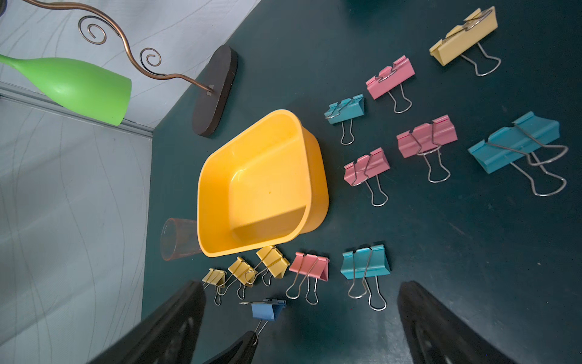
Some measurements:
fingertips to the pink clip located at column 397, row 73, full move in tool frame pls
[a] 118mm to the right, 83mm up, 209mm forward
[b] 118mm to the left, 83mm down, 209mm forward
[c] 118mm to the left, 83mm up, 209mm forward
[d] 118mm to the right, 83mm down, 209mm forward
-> a
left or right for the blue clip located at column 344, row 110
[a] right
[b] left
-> a
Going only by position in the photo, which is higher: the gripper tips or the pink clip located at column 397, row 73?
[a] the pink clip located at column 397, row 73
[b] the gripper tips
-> a
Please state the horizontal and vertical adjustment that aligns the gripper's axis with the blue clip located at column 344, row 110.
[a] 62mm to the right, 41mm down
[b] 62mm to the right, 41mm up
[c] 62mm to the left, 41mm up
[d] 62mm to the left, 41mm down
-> b
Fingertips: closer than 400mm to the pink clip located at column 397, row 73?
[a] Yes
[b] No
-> a
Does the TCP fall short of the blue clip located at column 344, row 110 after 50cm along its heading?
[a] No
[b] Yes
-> a
